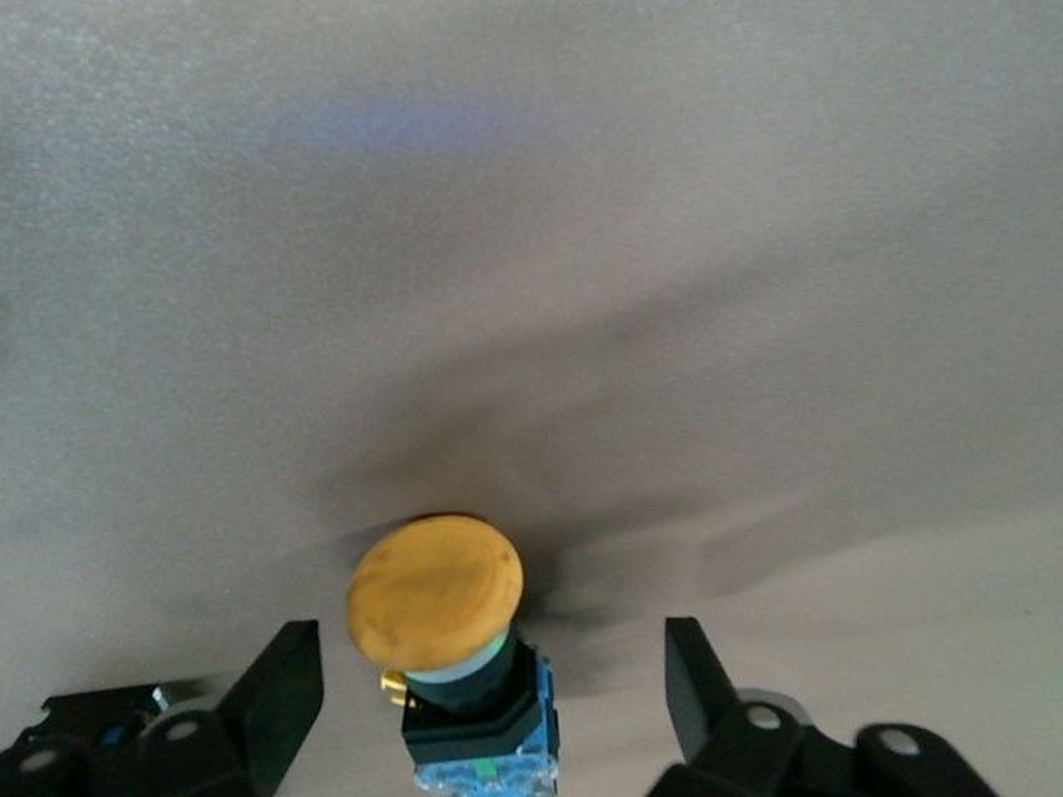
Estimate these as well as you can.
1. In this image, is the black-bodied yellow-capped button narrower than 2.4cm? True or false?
false
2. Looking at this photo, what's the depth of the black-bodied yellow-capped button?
13cm
